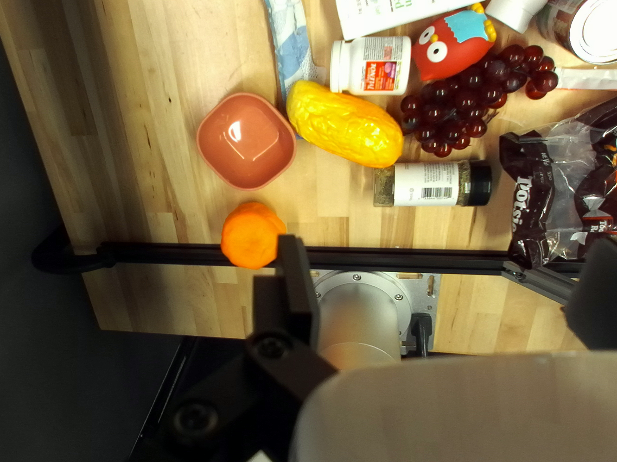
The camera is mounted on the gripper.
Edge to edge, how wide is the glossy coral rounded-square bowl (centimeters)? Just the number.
9.6
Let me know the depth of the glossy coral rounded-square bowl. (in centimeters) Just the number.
51.8
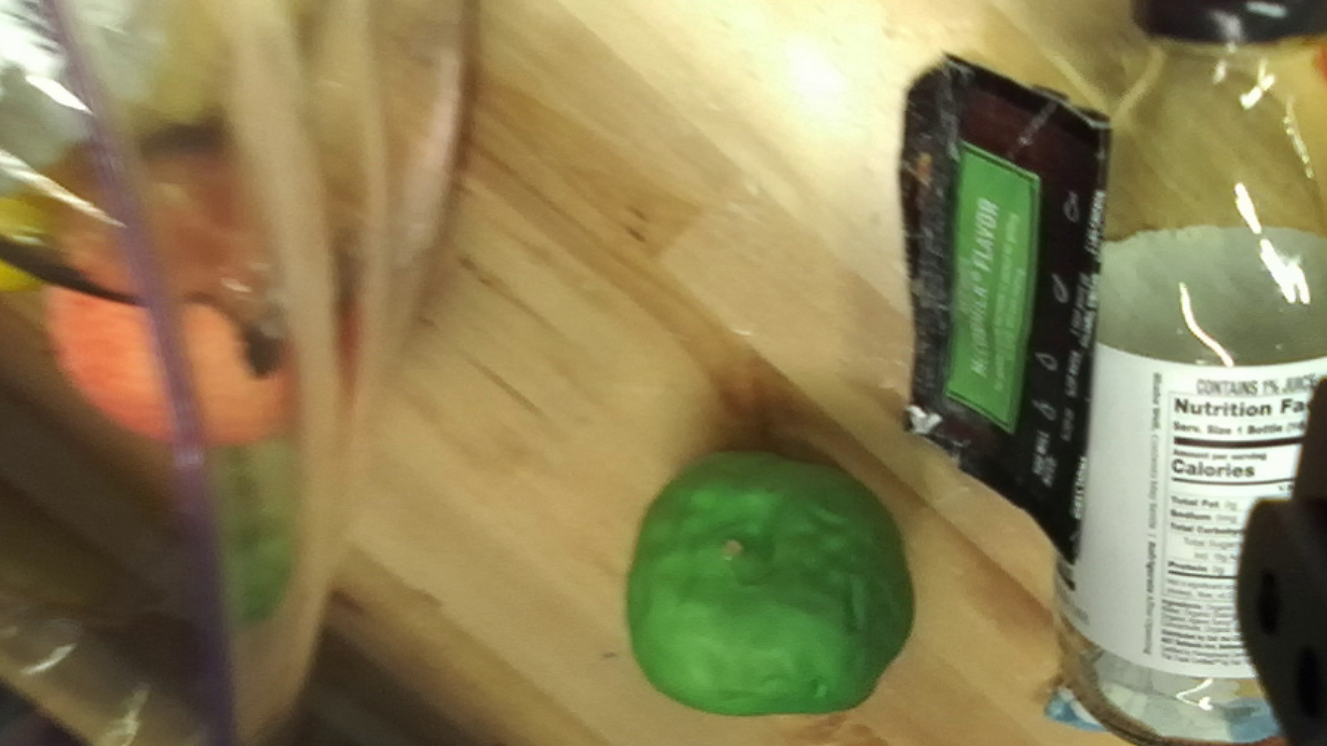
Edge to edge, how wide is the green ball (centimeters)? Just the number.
7.1
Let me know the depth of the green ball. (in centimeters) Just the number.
37.8
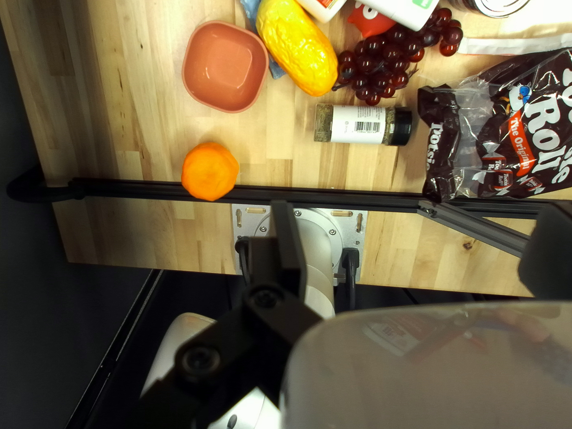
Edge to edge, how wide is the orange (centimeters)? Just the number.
7.0
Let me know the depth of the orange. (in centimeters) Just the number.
52.0
